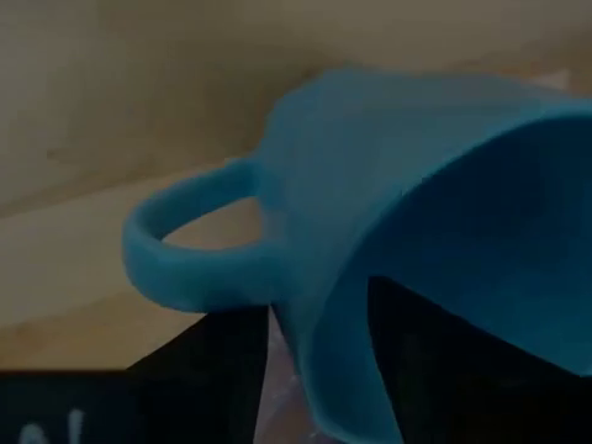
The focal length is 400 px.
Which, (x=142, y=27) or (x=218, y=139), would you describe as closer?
(x=142, y=27)

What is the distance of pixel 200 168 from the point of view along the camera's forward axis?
155mm

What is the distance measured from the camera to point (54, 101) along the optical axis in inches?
5.14

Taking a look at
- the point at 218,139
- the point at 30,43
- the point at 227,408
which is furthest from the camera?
the point at 218,139

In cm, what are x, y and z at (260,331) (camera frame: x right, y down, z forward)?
(-0.8, 2.4, 8.8)

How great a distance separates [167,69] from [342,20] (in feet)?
0.21

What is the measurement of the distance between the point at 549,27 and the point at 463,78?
0.138 ft

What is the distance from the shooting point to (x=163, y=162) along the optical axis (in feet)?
0.49

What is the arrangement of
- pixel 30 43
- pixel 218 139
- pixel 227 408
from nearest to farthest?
pixel 227 408, pixel 30 43, pixel 218 139

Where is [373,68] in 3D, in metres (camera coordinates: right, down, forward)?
(0.029, -0.058, 0.152)

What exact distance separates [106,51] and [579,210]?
148 millimetres

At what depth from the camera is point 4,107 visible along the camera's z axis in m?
0.13

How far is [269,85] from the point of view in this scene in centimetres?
14.7

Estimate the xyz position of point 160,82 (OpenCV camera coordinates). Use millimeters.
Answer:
(-47, -48, 136)

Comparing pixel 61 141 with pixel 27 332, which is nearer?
pixel 61 141

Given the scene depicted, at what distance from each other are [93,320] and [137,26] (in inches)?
4.86

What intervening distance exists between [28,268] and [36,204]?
2.9 centimetres

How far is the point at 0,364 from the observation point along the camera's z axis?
17.3 centimetres

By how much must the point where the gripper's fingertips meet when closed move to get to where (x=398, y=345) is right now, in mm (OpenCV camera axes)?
(14, 6, -27)

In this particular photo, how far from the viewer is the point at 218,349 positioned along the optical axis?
0.06 meters

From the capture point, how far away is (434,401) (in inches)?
2.69

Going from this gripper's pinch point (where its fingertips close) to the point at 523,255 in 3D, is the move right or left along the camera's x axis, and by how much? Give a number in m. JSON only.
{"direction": "right", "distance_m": 0.060}

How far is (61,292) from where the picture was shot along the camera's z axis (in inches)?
6.47

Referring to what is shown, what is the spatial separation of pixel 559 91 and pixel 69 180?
0.685ft

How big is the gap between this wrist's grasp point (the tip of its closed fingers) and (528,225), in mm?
64

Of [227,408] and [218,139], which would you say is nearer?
[227,408]

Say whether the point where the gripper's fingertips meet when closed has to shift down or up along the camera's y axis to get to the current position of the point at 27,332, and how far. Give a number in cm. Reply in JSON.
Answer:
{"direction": "down", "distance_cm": 2.8}
